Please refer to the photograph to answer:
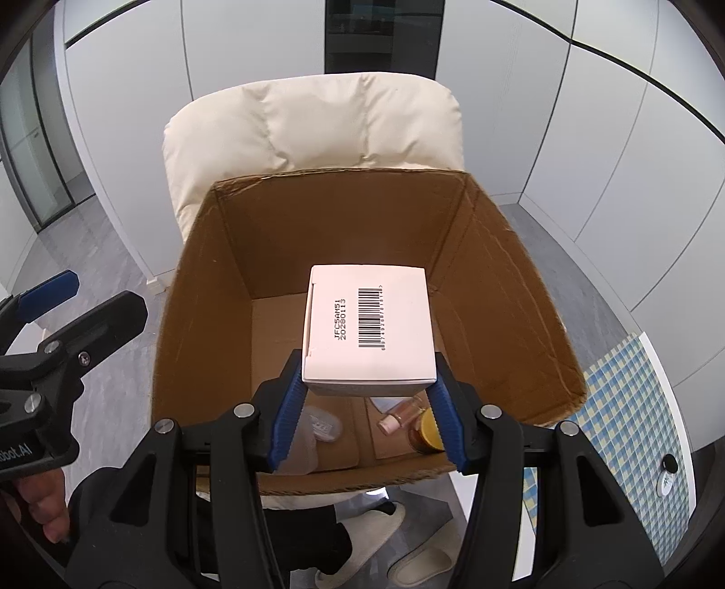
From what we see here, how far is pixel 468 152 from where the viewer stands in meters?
1.027

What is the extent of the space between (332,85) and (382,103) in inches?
3.50

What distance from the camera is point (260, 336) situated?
1.254ft

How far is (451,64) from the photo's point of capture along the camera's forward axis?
681mm

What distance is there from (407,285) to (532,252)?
131.7cm

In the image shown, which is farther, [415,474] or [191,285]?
[191,285]

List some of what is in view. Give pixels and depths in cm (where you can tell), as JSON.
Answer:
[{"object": "white worktop", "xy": [525, 545]}, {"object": "cream padded armchair", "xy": [313, 132], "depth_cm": 39.3}, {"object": "blue-and-yellow checked cloth", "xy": [635, 389]}]

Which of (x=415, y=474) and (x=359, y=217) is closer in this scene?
(x=415, y=474)

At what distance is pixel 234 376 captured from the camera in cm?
28.6

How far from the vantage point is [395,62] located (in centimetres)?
64.1

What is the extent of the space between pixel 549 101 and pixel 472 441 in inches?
59.50

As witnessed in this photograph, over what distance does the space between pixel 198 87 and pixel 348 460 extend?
868mm

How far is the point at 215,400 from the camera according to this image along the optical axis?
21.6 cm

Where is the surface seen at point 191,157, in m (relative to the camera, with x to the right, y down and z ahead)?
(-0.252, -0.189, 0.320)

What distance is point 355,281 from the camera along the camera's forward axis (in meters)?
0.115

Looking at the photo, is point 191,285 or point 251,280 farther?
point 251,280

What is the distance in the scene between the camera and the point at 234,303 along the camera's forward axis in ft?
1.063

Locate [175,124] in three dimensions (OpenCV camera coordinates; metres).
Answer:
(-0.286, -0.246, 0.298)
